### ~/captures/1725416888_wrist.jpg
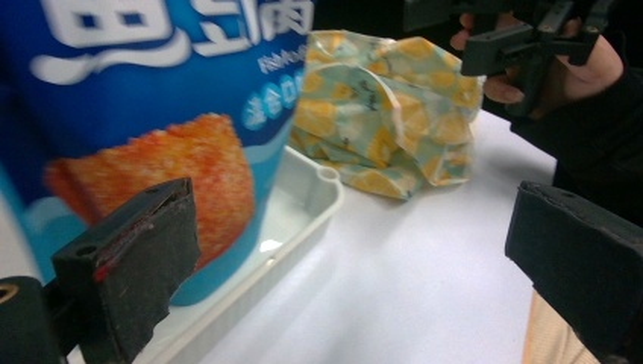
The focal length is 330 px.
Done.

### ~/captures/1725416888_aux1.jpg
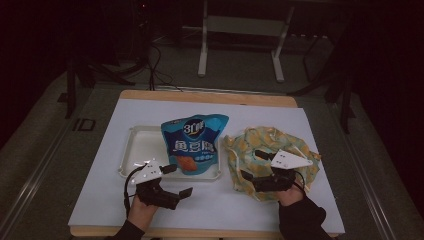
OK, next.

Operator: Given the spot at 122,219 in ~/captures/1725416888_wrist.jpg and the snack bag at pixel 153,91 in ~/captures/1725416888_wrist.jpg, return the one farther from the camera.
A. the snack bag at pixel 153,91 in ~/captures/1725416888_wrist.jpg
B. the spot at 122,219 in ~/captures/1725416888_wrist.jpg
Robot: A
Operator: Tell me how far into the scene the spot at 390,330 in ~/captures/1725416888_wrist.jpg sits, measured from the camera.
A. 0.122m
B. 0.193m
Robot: B
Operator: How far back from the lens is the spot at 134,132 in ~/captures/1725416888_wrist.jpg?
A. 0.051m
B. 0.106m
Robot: B
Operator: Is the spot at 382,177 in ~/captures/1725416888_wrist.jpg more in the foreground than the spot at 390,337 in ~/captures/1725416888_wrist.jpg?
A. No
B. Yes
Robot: A
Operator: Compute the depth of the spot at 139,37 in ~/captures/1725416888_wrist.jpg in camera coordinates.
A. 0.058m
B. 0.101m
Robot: B
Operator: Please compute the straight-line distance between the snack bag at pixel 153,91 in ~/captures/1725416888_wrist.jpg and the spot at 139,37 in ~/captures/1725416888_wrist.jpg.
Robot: 0.017m
